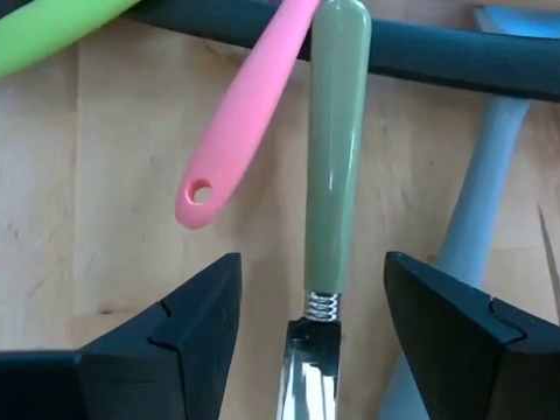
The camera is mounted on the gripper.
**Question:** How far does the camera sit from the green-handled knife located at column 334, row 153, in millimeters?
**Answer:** About 121mm from the camera.

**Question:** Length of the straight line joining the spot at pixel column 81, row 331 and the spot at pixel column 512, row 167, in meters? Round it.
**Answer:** approx 0.17m

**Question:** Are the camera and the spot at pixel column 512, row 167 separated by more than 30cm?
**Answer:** No

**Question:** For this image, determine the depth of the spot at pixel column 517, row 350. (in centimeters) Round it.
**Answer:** It's about 6cm away.

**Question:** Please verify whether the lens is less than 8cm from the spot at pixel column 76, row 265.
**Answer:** No

